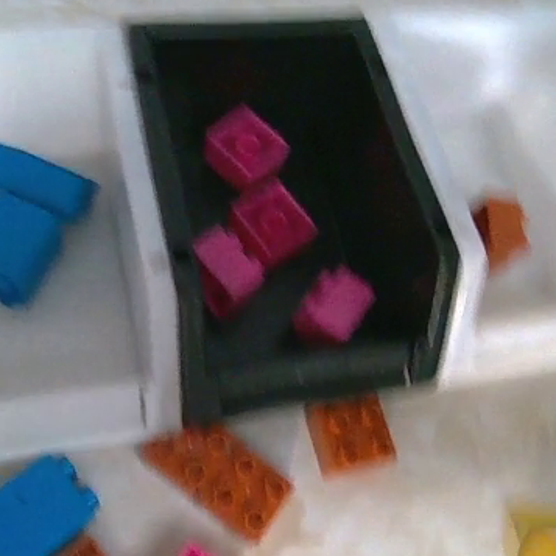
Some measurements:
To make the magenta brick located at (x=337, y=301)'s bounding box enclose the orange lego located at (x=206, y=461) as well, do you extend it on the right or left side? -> left
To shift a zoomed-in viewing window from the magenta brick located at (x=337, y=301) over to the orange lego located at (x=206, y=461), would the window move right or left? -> left
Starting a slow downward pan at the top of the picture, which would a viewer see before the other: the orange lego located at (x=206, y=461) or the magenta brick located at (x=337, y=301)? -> the magenta brick
